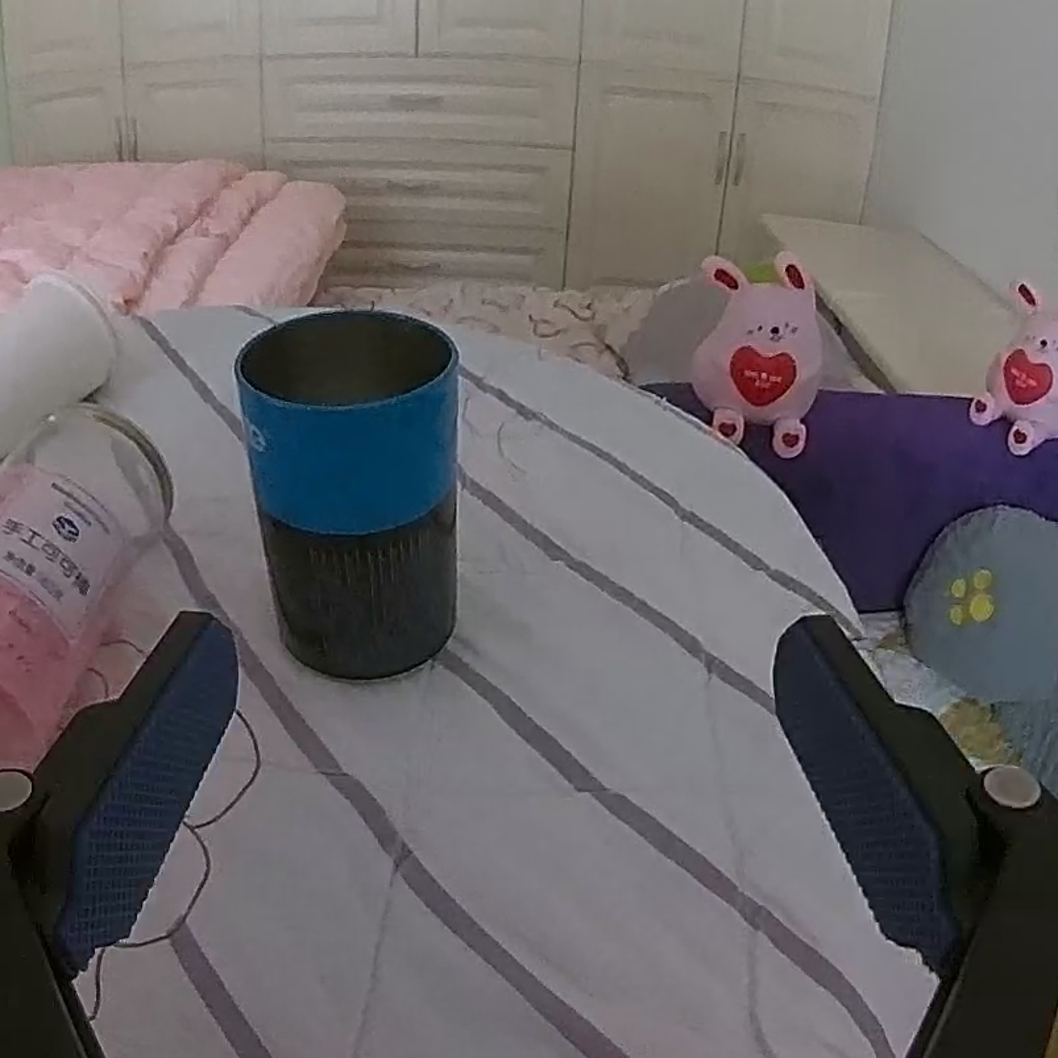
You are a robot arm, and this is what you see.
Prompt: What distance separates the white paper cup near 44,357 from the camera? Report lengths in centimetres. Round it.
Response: 36 centimeters.

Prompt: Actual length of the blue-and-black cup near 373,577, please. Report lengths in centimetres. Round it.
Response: 12 centimeters.

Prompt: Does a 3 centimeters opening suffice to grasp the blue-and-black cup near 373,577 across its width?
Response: No.

